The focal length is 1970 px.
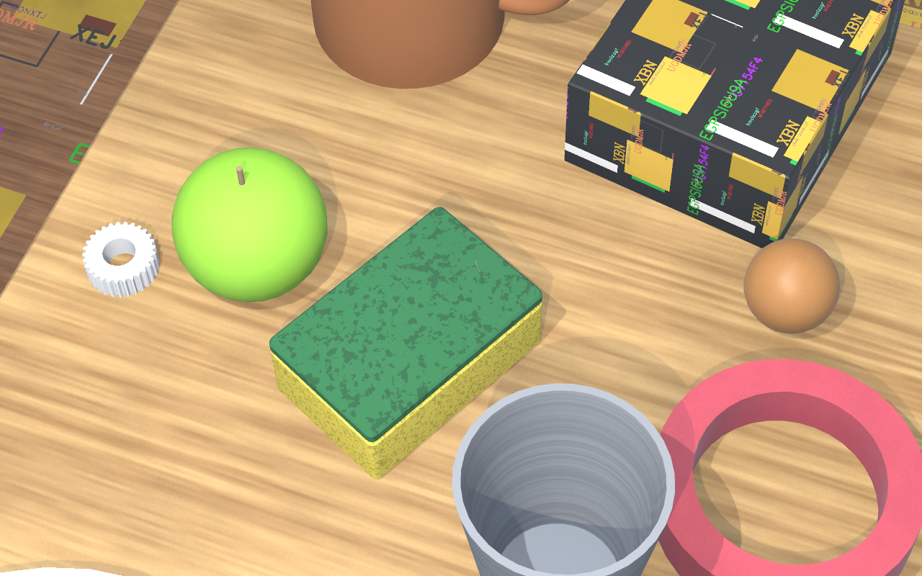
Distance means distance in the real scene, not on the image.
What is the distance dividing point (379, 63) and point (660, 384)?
0.201 metres

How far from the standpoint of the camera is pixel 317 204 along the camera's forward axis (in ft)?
2.691

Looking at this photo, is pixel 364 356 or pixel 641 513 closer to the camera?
pixel 641 513

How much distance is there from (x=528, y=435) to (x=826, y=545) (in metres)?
0.137

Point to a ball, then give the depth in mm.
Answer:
(791,286), 803 mm

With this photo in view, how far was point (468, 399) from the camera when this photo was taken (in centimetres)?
81.3

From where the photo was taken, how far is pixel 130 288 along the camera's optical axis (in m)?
0.847

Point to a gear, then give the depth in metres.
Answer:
[116,245], 0.855 metres

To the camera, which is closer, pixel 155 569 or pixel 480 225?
pixel 155 569

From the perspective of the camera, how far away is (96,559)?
0.782 meters

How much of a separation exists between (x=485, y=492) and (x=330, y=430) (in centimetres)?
9.0

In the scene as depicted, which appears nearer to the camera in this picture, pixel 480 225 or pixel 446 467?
pixel 446 467

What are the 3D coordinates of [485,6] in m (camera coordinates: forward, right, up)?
(0.887, 0.011, 0.127)

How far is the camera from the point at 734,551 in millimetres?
753

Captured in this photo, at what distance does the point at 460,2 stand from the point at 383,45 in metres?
0.041

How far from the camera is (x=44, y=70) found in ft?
5.932

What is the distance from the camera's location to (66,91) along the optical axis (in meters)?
1.795

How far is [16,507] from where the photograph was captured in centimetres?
79.5

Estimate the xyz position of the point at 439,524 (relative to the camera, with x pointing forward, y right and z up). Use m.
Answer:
(0.788, -0.009, -0.095)
